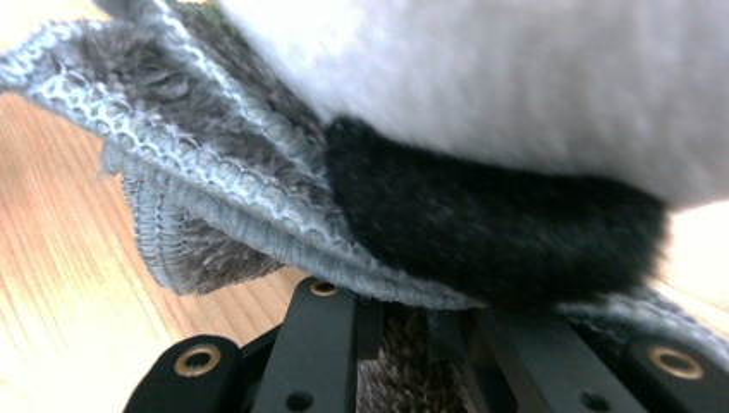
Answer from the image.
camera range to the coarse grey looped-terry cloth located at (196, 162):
6 centimetres
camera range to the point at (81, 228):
16 centimetres
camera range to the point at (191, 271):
9 centimetres
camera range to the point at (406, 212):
7 centimetres
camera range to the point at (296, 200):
7 centimetres
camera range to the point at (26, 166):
18 centimetres
